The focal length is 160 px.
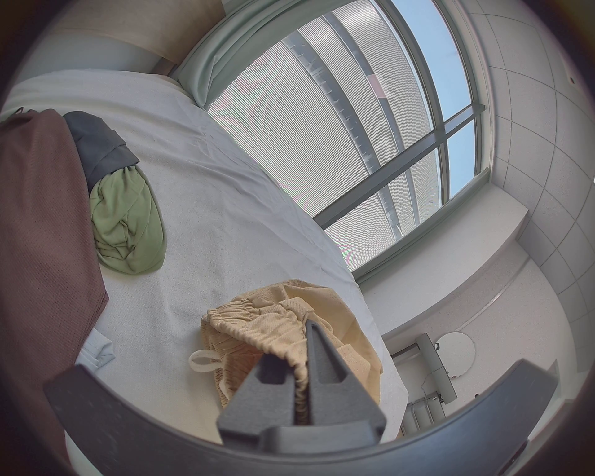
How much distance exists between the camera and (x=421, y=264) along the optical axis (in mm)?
1700

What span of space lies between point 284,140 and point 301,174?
0.299 meters

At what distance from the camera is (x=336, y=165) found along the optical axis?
125.8 cm

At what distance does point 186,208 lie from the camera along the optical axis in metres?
0.255

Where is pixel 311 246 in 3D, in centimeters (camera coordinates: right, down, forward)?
(7.1, 4.0, 79.6)

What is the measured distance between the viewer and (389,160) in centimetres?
132.7

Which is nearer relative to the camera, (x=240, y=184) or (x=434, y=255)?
(x=240, y=184)

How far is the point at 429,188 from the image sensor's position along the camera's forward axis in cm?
152.5

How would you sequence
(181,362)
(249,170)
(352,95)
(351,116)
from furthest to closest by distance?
(351,116) > (352,95) > (249,170) > (181,362)

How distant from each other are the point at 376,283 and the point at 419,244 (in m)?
0.783

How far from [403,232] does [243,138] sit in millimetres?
2081

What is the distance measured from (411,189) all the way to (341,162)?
891 mm

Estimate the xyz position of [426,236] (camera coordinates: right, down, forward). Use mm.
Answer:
(1716, -20, 1771)

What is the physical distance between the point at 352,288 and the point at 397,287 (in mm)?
1163

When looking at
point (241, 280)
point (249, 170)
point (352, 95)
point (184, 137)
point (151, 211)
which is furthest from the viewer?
point (352, 95)

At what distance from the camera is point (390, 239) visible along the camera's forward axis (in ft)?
6.157

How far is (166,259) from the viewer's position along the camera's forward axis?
0.177 metres

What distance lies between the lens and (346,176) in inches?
53.27

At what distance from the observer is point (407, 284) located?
1698 millimetres

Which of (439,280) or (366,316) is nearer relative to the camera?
(366,316)

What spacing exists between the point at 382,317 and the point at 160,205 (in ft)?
7.150

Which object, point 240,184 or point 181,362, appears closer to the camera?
point 181,362

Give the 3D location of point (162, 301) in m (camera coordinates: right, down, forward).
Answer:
(-0.155, 0.073, 0.144)
